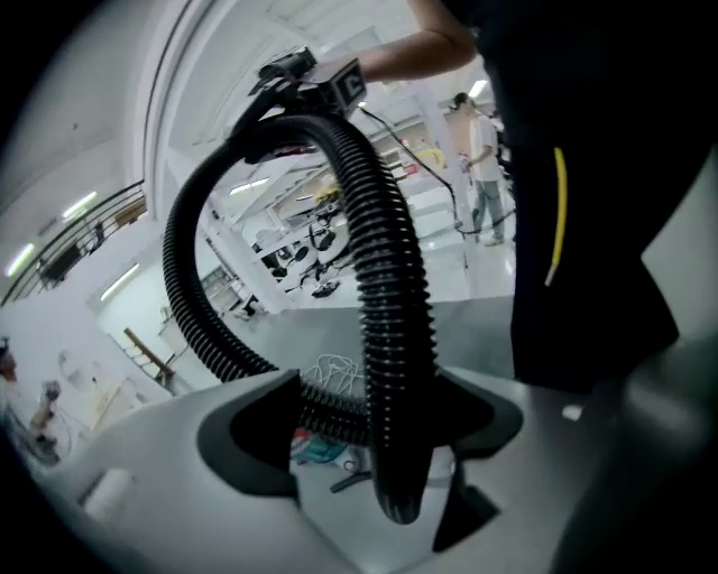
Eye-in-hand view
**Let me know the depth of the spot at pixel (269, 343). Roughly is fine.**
Around 1.6 m.

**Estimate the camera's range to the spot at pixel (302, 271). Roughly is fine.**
Around 1.5 m.

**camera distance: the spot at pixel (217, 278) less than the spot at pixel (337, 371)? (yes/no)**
No.

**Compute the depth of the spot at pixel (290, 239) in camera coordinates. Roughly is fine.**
Around 1.3 m.

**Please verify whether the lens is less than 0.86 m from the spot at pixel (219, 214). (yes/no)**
No.

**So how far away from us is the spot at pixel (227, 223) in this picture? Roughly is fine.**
Around 1.4 m.

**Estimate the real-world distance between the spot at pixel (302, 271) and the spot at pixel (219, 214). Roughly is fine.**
Around 1.1 m.

